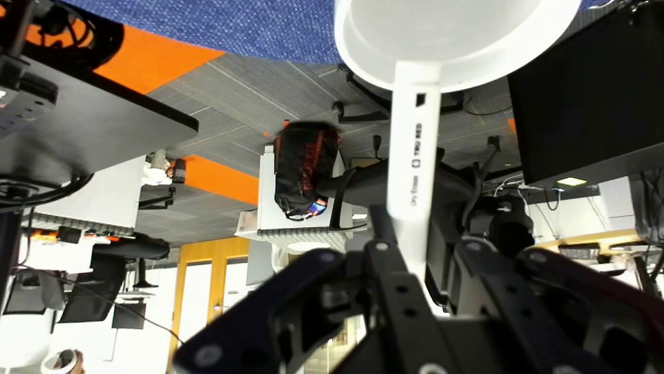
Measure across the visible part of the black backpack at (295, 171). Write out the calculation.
Real size: about 33.2 cm
Opposite edges: (275, 171), (332, 171)
Size in pixels = 332 - 275 = 57 px
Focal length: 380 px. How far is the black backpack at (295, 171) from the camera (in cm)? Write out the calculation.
Distance = focal length * real size / size in pixels = 380 * 33.2 / 57 = 221.3 cm
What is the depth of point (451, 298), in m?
0.130
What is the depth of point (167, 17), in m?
0.292
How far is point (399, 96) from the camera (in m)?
0.142
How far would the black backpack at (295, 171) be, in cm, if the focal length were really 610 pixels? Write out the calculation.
Distance = focal length * real size / size in pixels = 610 * 33.2 / 57 = 355.3 cm
